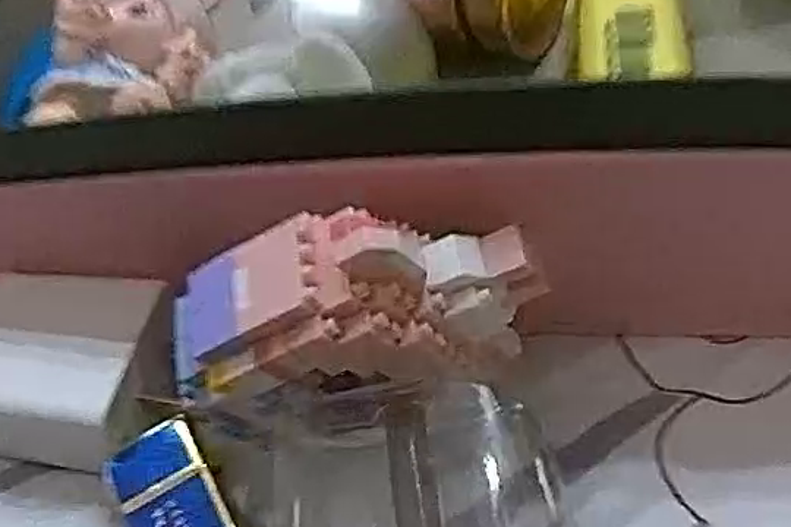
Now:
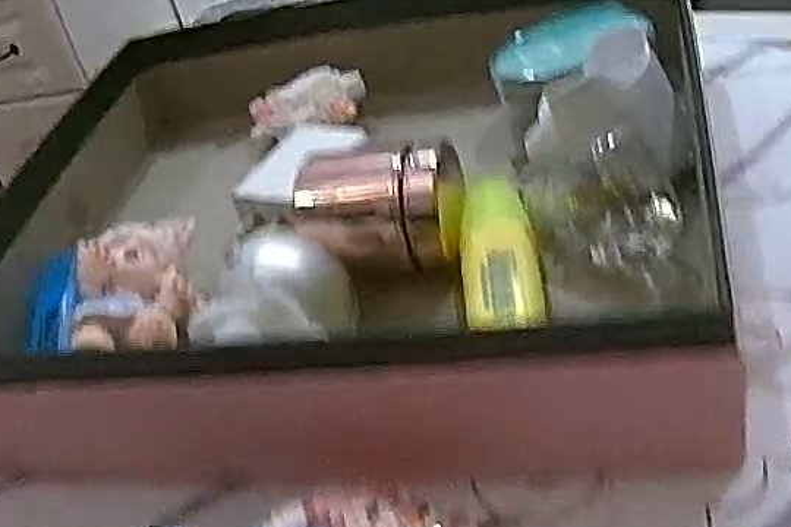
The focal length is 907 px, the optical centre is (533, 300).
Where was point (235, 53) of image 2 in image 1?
out of view
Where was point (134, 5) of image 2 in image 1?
out of view
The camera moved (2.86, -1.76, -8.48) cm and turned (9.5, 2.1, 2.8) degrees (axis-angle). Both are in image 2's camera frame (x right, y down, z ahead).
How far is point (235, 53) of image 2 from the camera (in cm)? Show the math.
Same point in image 1: out of view, so can't triangulate
Estimated depth ≈ 41.7 cm
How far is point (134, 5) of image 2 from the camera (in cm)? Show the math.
Same point in image 1: out of view, so can't triangulate
Estimated depth ≈ 122.5 cm
